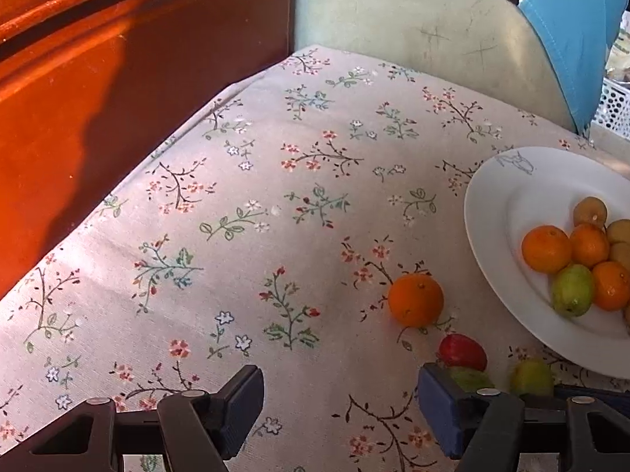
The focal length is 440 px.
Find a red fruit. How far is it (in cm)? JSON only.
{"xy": [457, 348], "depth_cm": 21.6}
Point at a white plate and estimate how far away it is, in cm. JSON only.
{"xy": [524, 188], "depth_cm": 30.8}
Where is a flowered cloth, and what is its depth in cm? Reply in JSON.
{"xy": [259, 241], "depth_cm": 26.9}
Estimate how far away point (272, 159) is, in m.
0.316
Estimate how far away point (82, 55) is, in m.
0.214
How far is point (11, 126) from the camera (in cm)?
18.9
